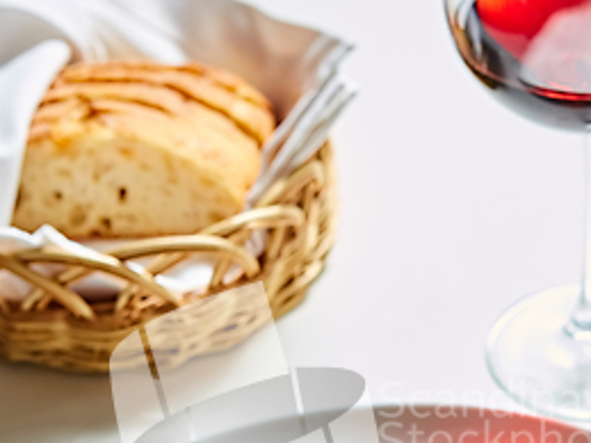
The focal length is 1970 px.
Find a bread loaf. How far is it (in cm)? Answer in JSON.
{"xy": [140, 149], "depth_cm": 76.3}
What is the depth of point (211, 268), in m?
0.760
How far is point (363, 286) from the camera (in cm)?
81.0
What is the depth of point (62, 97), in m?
0.797
